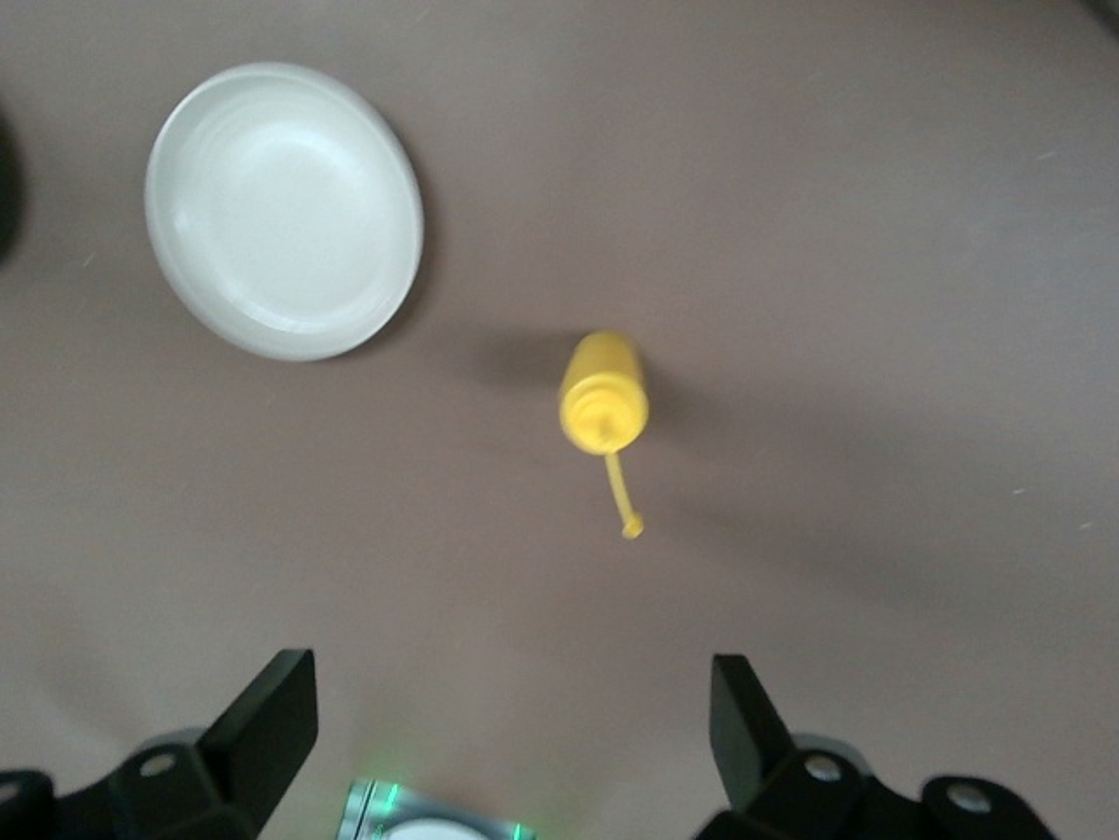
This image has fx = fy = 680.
**Question:** Width of the plate at (285, 210) please.
**Answer:** 20 cm

